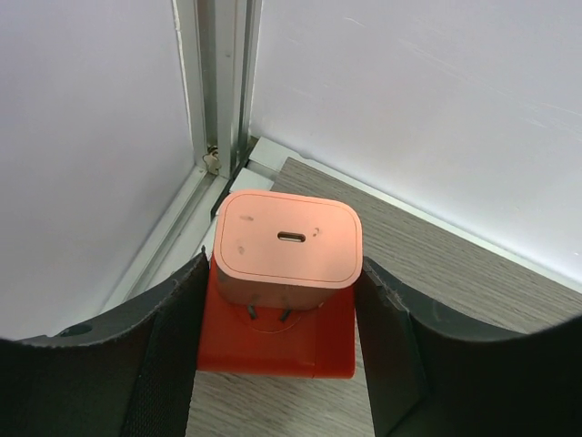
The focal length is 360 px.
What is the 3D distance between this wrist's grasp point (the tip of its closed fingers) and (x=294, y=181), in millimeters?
92

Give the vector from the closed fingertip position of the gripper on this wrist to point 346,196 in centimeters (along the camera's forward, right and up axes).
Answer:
(8.4, 3.9, 3.4)

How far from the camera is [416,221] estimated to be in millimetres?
236

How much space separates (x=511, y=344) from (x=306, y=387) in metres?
0.15

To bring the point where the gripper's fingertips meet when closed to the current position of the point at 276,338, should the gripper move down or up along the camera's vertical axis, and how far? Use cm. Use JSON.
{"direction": "down", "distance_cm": 2.4}

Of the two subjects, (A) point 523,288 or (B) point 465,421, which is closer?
(B) point 465,421

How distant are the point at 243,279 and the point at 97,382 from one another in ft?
0.16

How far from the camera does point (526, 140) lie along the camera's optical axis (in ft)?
0.55

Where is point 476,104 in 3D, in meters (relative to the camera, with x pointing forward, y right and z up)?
(0.161, 0.084, 0.053)

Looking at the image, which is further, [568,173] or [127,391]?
[568,173]

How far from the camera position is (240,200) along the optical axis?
110mm

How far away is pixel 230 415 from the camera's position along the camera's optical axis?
17.3 cm

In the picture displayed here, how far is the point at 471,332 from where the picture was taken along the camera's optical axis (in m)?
0.07

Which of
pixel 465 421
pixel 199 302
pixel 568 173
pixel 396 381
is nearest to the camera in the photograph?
pixel 465 421

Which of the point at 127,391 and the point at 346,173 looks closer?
the point at 127,391

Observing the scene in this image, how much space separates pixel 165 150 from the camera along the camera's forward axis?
205 mm

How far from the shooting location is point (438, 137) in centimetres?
18.6

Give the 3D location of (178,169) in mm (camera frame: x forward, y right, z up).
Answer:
(234, -74, 33)

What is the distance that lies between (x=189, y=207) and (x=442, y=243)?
172 millimetres

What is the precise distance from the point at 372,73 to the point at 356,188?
0.08 metres

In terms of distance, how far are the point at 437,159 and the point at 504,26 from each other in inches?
3.04

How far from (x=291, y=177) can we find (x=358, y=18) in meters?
0.10

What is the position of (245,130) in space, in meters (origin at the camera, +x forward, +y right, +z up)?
(0.236, -0.030, 0.059)

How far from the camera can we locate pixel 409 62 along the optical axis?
0.16 metres

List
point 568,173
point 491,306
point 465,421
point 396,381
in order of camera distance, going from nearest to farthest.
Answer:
point 465,421 → point 396,381 → point 568,173 → point 491,306

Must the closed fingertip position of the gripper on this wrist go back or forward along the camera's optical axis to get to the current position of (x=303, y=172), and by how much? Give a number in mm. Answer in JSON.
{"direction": "forward", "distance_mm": 84}

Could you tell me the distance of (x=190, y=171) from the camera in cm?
25.4
